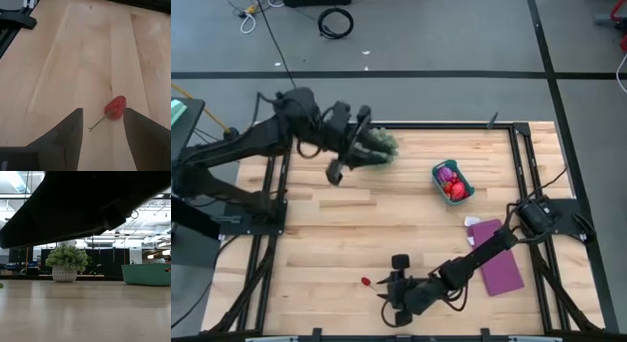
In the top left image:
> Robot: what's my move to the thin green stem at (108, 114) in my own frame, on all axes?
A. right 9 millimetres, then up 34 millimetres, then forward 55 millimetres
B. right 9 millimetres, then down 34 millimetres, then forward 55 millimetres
B
